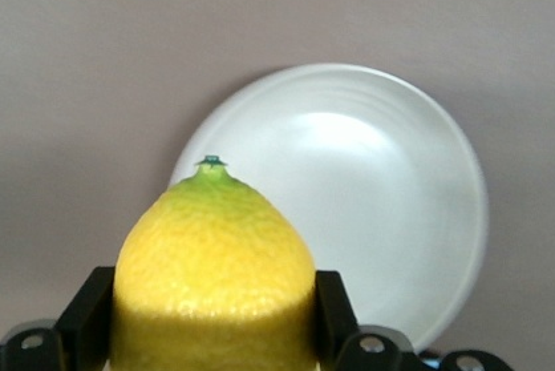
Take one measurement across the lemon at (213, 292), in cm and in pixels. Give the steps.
True size ~ 5.5 cm
Endpoints: (113, 292), (314, 292)
Size in the image = 314 - 113 = 201 px
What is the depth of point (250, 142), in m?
0.311
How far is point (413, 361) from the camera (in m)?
0.115
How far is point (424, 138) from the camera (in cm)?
32.2
